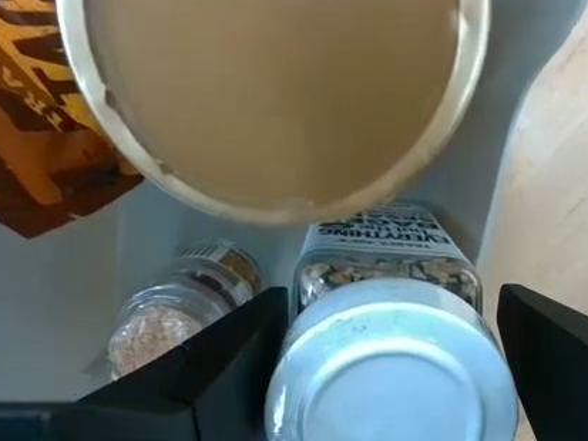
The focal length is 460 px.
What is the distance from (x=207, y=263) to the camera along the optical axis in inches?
6.58

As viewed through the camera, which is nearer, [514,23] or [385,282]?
[385,282]

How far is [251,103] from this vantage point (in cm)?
6.7

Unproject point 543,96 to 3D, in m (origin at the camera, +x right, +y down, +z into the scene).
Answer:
(0.093, -0.047, 0.162)

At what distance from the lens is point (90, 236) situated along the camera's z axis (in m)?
0.189

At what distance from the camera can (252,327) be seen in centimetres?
8.4

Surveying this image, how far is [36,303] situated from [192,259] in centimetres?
5.4

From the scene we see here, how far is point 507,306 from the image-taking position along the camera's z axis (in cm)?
9.6

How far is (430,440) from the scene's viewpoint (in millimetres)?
73

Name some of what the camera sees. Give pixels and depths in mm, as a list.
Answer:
- smaller spice jar (180, 305): 146 mm
- white bin (490, 88): 165 mm
- beige lid (274, 68): 65 mm
- silver lid (390, 389): 73 mm

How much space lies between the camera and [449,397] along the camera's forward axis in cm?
7.2

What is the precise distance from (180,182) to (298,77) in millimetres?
24

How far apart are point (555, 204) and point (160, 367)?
16.1cm

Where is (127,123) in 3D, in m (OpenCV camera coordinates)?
(-0.023, -0.014, 0.069)

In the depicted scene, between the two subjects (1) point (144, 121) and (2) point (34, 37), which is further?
(2) point (34, 37)

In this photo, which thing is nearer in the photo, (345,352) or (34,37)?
(345,352)

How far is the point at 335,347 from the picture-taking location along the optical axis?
0.073 m
